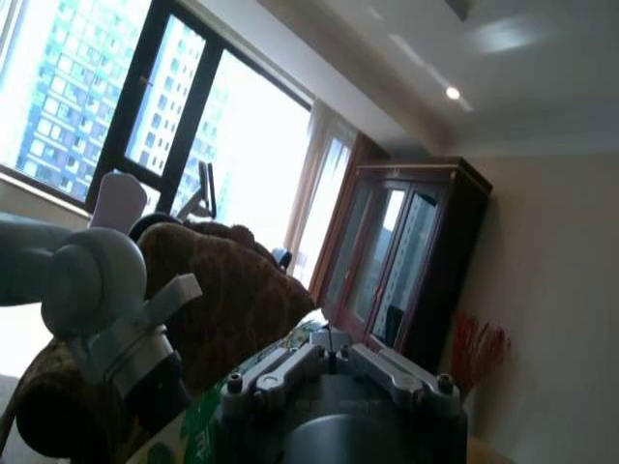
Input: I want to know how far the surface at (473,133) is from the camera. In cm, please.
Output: About 294.8 cm.
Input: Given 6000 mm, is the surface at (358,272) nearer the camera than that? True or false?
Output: True.
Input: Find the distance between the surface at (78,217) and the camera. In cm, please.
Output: About 316.9 cm.
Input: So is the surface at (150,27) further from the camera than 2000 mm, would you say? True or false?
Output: True.
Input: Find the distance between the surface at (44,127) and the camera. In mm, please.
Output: About 3146 mm.
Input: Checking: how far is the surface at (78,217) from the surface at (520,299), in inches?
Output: About 157.4 in.
